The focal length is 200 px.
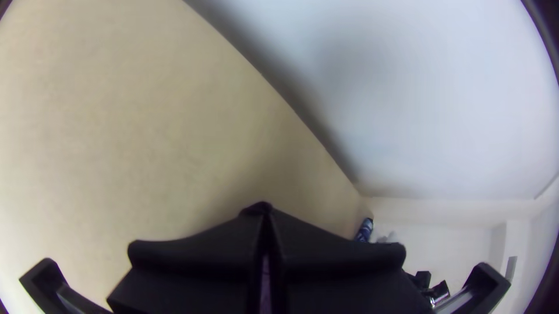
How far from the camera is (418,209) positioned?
0.967m

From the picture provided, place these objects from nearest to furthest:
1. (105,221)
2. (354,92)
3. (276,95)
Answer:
(105,221), (276,95), (354,92)

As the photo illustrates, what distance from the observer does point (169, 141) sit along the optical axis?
16.8 centimetres

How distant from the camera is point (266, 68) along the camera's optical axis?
0.448 m

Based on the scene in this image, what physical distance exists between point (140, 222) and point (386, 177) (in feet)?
3.047

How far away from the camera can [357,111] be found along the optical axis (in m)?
0.480

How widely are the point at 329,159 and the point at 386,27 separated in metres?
0.291

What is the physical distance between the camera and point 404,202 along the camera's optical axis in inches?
39.17

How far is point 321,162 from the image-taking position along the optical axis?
38.0 centimetres

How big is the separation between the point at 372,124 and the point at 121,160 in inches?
22.26

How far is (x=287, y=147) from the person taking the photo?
296 millimetres

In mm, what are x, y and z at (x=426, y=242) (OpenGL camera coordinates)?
(1446, -731, -1255)

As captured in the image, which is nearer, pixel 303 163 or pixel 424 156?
pixel 303 163

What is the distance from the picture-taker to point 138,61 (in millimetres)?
137

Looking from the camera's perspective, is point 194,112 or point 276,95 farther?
point 276,95

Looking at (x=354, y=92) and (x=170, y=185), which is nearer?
(x=170, y=185)

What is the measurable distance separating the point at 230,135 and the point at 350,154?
61.5 centimetres

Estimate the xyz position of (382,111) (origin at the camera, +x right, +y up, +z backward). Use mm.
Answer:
(297, 126, -438)

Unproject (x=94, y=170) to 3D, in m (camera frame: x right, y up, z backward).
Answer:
(-0.135, -0.007, -0.116)

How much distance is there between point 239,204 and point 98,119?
17.5 centimetres

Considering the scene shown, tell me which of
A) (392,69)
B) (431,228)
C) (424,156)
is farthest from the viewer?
(431,228)

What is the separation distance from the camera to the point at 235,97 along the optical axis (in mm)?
222

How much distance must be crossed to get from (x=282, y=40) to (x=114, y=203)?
0.397 metres
